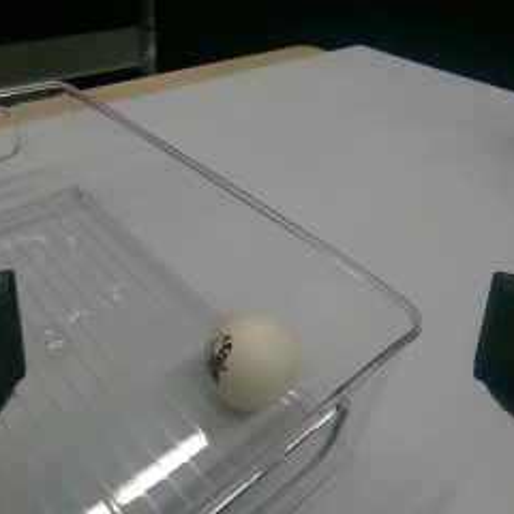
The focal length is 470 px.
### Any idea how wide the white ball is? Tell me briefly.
The true width of the white ball is 38 mm.

